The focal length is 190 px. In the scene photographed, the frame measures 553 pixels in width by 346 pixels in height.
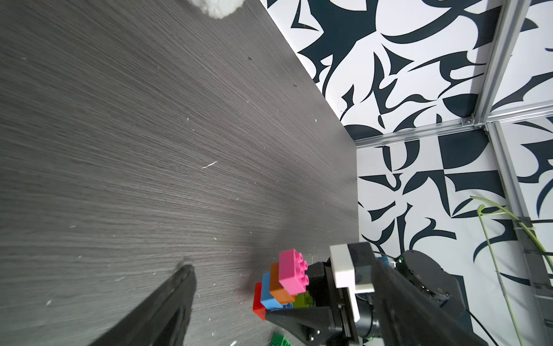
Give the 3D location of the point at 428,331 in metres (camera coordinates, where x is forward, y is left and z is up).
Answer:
(0.062, -0.047, -0.049)

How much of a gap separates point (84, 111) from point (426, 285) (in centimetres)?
36.5

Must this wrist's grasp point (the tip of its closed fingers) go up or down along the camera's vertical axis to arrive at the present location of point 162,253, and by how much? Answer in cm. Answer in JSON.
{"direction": "down", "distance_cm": 3.0}

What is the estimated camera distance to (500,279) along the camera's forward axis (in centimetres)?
53.8

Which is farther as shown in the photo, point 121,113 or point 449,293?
point 449,293

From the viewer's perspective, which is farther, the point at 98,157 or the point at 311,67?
the point at 311,67

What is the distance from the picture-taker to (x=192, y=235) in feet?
0.715

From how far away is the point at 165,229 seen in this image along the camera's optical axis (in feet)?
0.643

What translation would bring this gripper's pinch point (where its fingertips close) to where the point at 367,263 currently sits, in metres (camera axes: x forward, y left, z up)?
(0.095, -0.084, -0.038)

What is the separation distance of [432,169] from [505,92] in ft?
0.933

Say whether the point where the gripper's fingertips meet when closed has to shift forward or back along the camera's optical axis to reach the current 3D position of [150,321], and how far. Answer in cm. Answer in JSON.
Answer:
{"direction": "back", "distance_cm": 2.9}

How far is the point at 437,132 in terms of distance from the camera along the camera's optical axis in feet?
2.444

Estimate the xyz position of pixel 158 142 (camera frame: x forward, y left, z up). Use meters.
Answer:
(0.201, 0.128, 0.024)

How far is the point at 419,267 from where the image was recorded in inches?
8.96

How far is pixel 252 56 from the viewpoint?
1.137 ft

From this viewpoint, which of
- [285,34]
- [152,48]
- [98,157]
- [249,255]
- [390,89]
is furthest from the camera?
[390,89]

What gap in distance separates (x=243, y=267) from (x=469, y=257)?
715 mm

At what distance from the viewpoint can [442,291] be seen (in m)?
0.212

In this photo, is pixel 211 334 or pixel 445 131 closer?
pixel 211 334

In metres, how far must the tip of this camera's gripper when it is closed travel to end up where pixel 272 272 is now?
0.152

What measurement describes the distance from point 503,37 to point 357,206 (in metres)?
0.575

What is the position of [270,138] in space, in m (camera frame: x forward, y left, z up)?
(0.361, 0.021, 0.049)

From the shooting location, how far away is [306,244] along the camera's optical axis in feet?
1.370

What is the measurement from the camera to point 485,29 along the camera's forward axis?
0.438 metres

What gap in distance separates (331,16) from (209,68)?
1.117 ft

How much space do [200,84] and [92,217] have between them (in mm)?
173

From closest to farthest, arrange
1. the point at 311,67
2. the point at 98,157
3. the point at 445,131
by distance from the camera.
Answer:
the point at 98,157, the point at 311,67, the point at 445,131
